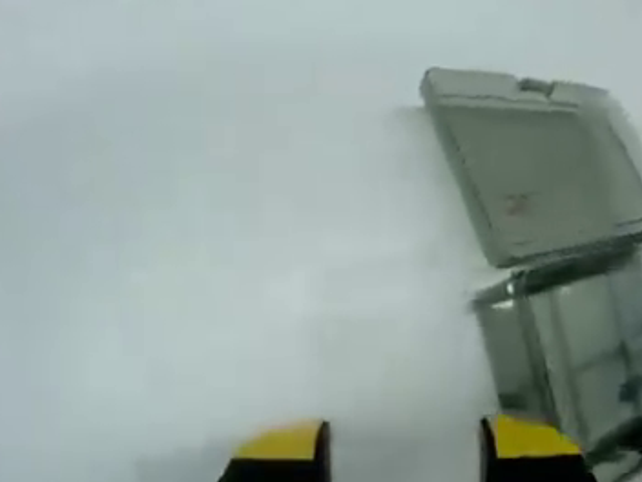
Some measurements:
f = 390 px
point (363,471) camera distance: 15.3 cm.
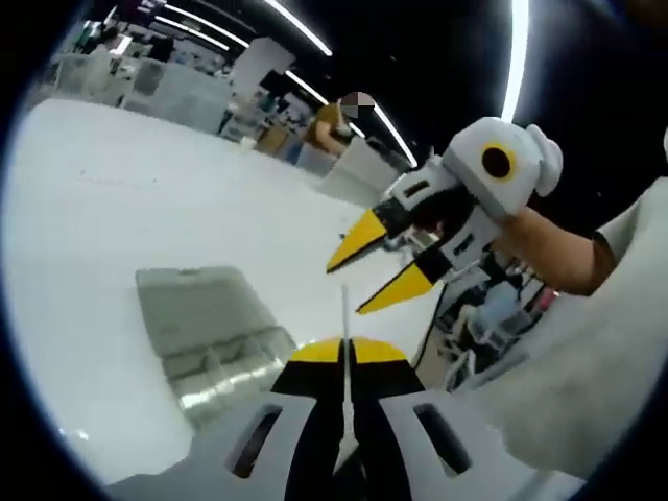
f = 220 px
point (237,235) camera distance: 42.5 cm.
